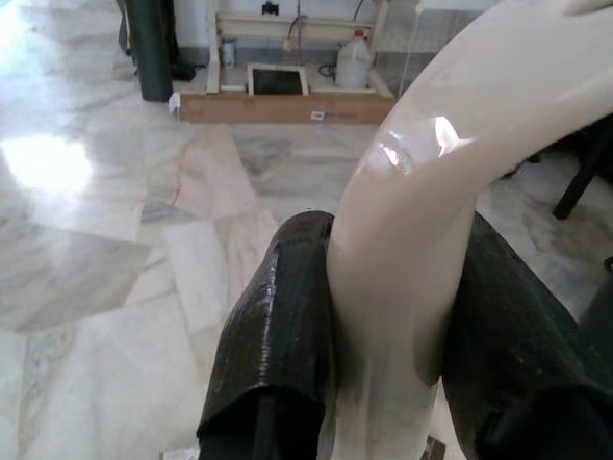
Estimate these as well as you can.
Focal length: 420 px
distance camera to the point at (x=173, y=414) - 31.2 in
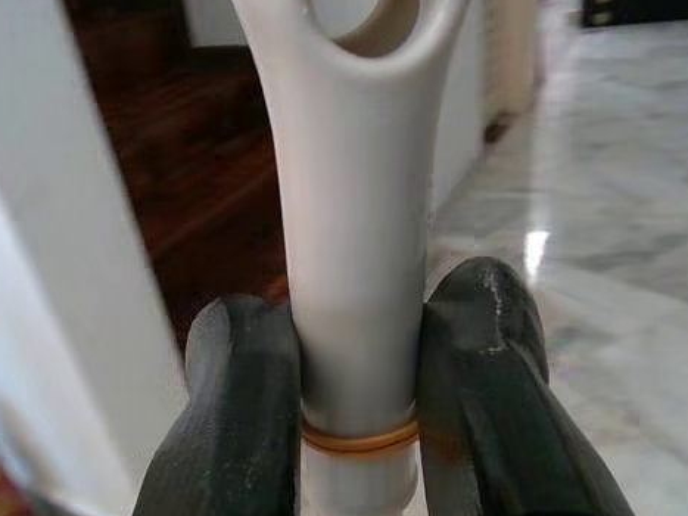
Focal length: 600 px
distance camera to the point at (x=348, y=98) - 2.7 in
